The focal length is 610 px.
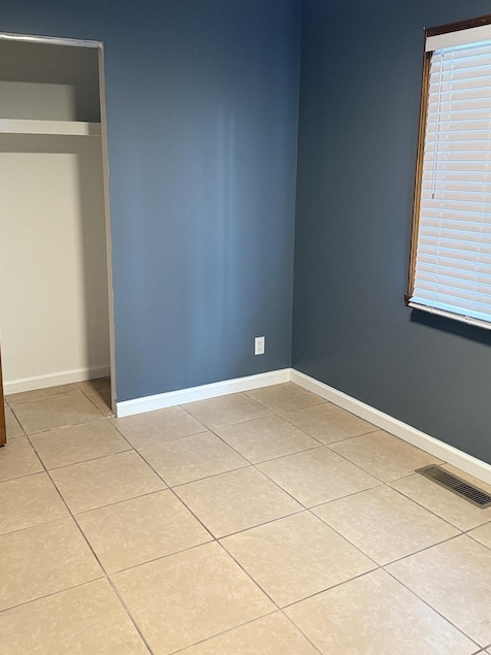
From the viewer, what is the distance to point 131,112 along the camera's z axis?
3.25 metres

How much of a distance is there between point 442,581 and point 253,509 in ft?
2.66

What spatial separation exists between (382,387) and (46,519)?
6.22ft

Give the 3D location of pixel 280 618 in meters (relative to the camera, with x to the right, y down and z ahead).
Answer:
(0.11, 0.97, 2.11)

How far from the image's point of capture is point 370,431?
138 inches

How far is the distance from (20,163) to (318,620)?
2.99 m

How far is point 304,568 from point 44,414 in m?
1.95

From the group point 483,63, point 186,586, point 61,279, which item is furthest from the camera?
point 61,279

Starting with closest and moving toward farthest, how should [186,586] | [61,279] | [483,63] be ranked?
1. [186,586]
2. [483,63]
3. [61,279]

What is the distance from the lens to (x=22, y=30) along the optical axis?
9.47ft

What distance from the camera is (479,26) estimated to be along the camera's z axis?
103 inches

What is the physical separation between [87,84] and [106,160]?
90cm

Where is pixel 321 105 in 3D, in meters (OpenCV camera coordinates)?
(0.46, -1.34, 3.61)

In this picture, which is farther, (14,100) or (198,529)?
(14,100)

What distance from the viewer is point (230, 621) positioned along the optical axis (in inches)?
82.5

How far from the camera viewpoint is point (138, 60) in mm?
3197

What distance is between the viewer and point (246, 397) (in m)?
3.98

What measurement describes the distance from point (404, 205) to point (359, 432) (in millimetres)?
1280

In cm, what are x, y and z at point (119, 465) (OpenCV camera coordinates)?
(-63, 68, 307)

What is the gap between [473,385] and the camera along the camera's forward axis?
9.70ft

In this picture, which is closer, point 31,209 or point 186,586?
point 186,586

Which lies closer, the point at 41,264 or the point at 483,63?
the point at 483,63

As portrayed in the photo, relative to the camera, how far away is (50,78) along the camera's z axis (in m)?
3.66
